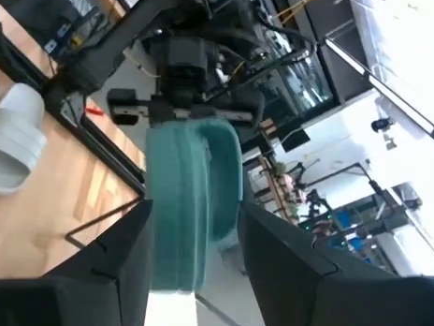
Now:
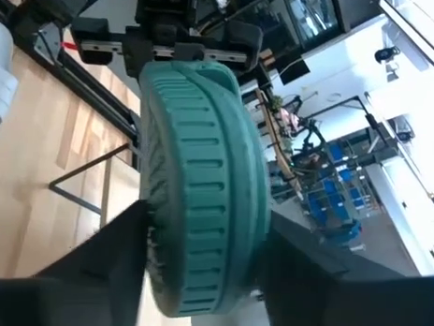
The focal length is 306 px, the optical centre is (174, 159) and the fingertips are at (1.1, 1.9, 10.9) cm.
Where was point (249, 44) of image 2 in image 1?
[254, 105]
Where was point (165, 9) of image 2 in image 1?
[183, 79]
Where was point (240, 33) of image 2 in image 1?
[246, 96]
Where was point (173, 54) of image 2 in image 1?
[189, 115]
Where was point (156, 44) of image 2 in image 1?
[175, 107]
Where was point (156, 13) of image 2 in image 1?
[176, 83]
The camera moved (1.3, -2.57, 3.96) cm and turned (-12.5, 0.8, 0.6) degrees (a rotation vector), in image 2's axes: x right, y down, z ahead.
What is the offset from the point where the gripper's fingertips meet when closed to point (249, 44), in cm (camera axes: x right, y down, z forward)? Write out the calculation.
Same point in image 1: (254, 105)
Lens distortion: small, but the shift is too small to rely on once the turn is undone
Depth by eye: about 32.4 cm
Right of the camera = (x - centre x) * depth / focal length = (249 - 174) * 32.4 / 306 = 7.9 cm
Down from the camera = (y - centre y) * depth / focal length = (44 - 159) * 32.4 / 306 = -12.2 cm
Offset = (right, down, depth) - fingertips = (7.9, -12.2, 32.4) - (1.1, 1.9, 10.9) = (6.8, -14.1, 21.5) cm
Between the fingers? no
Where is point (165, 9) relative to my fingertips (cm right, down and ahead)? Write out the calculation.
Same point in image 1: (183, 79)
Lens distortion: small, but the shift is too small to rely on once the turn is undone
Depth by eye: about 29.4 cm
Right of the camera = (x - centre x) * depth / focal length = (165 - 174) * 29.4 / 306 = -0.9 cm
Down from the camera = (y - centre y) * depth / focal length = (9 - 159) * 29.4 / 306 = -14.4 cm
Offset = (right, down, depth) - fingertips = (-0.9, -14.4, 29.4) - (1.1, 1.9, 10.9) = (-2.0, -16.3, 18.5) cm
Between the fingers? no
